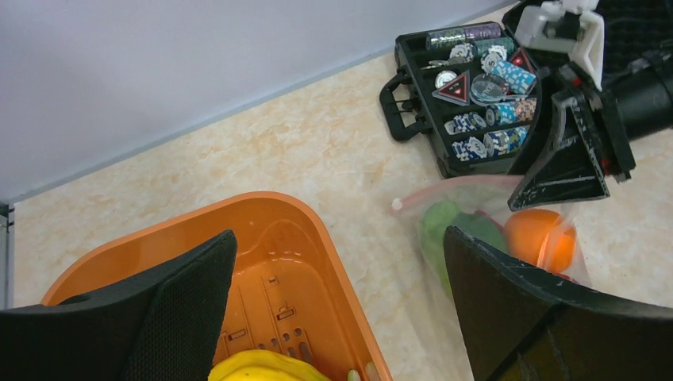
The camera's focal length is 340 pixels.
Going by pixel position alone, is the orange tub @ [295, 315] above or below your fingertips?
The orange tub @ [295, 315] appears below the fingertips in the camera image.
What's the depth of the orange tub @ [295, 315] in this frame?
43.5 cm, roughly.
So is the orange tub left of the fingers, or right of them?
Left, that's it.
